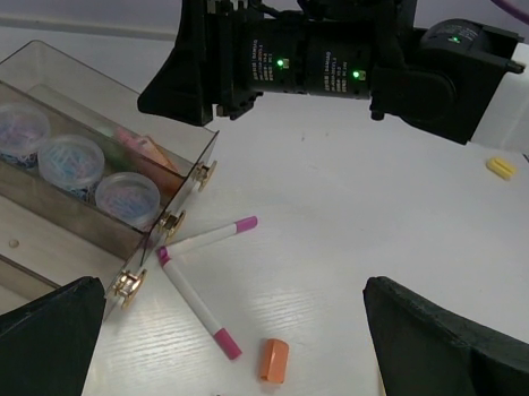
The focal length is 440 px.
Question: Going 2 inches along the direction the fingers point: short of the orange cap at column 275, row 350 still? Reply YES or NO.
Answer: YES.

Question: The orange cap at column 275, row 350, left of the hand or right of it?
Answer: Right.

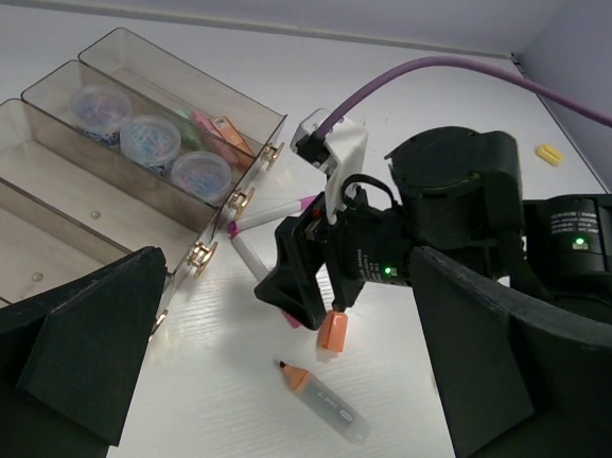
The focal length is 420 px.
Question: Going 0.5 inches along the direction the fingers point: short of the orange-tipped marker at column 310, row 389 still? Reply YES or NO.
Answer: YES.

Question: The orange-tipped marker at column 310, row 389, left of the hand or right of it?
Answer: Right.

